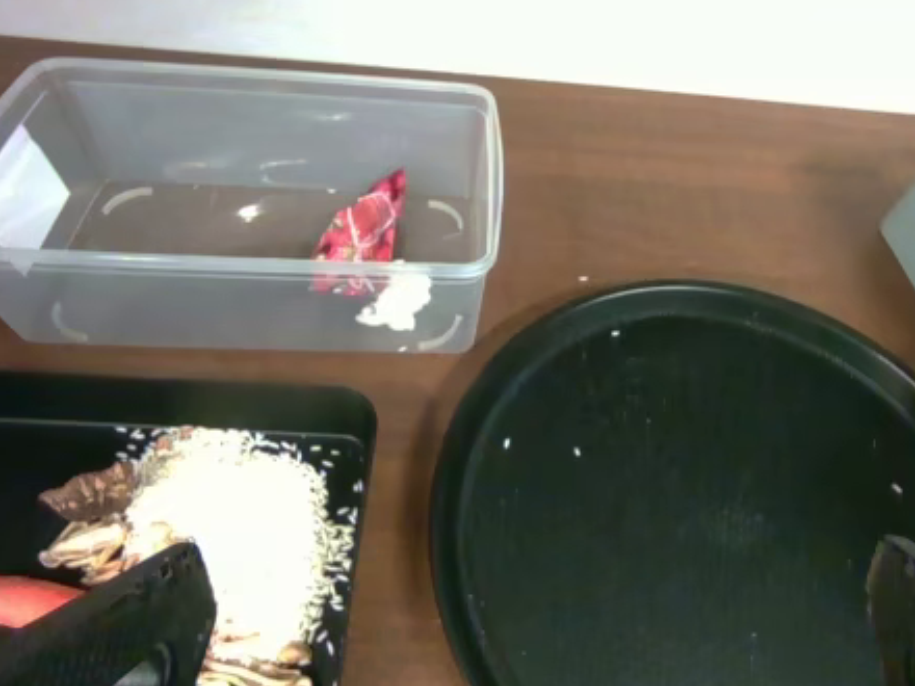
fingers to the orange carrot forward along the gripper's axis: 16 centimeters.
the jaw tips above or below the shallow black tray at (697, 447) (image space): Below.
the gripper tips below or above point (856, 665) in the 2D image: Above.
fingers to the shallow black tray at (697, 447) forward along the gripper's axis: 30 centimeters.
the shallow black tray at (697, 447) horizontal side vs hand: Right.
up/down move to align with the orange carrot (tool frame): Down by 18 centimeters.
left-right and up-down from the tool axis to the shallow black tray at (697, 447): Right by 10 centimeters, down by 19 centimeters.
